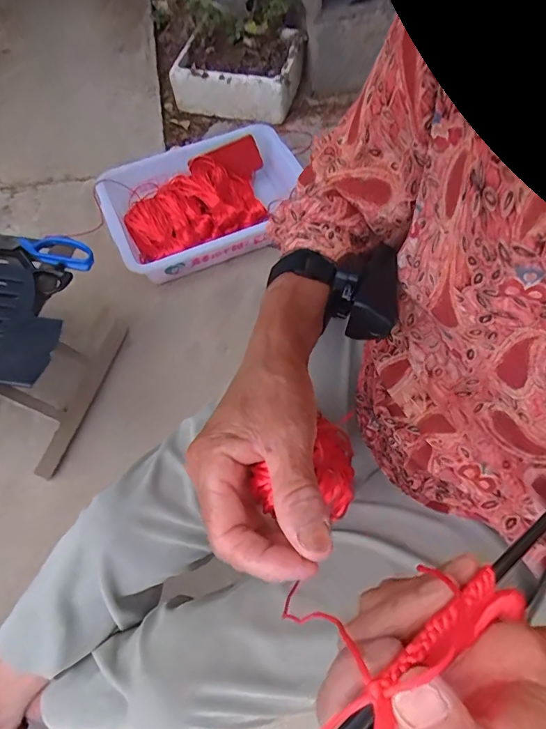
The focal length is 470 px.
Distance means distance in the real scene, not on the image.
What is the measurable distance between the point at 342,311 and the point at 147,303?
74.7 cm

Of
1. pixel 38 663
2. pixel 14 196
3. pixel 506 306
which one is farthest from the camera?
pixel 14 196

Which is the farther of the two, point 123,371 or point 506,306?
point 123,371

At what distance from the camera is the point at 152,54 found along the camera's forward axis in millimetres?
1349

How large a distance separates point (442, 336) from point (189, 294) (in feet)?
2.418

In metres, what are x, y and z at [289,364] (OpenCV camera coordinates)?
(0.009, 0.000, 0.260)

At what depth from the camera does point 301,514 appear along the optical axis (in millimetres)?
219

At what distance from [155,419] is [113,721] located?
1.726 feet

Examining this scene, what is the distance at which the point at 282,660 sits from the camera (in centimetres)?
34.5

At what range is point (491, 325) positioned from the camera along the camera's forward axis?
280 mm

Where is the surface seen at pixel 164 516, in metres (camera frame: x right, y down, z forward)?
(-0.093, 0.130, 0.400)

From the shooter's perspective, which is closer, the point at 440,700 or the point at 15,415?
the point at 440,700

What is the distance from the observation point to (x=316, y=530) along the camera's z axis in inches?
8.68

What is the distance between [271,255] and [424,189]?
706mm

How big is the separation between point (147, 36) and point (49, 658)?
1.540 metres

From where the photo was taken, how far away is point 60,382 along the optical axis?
0.842 m

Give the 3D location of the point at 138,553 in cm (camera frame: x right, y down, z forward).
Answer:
(-11.9, 16.7, 41.4)

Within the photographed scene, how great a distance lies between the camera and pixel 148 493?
401 millimetres

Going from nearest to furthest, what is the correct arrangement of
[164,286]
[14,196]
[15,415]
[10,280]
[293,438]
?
[293,438] → [10,280] → [15,415] → [164,286] → [14,196]

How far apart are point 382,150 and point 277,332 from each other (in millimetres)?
162

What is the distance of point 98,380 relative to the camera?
0.884 m

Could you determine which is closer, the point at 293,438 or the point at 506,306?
the point at 293,438

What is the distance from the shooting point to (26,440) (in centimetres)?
88.8
